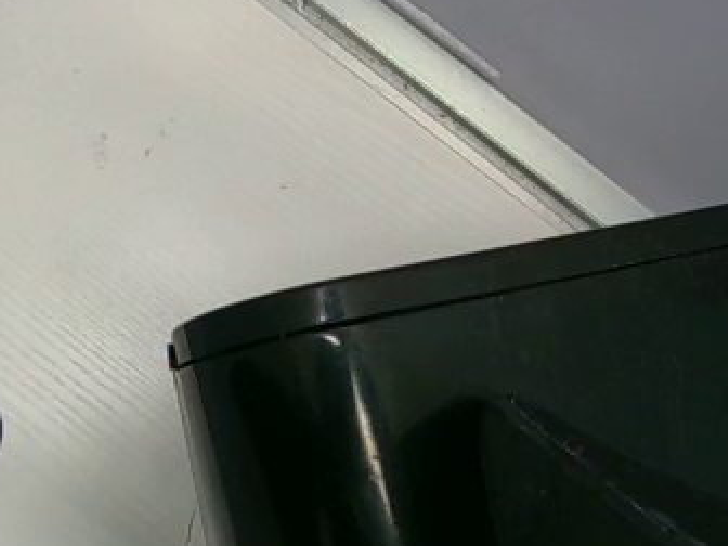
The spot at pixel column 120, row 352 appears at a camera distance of 0.319 m.
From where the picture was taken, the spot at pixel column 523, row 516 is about 0.127 m away.
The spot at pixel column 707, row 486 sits 0.153 m from the camera.
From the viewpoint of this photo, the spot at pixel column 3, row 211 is 0.319 m away.
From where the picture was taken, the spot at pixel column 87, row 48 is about 0.339 m away.
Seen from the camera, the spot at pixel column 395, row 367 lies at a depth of 0.143 m.
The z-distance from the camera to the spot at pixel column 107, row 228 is 0.327 m.
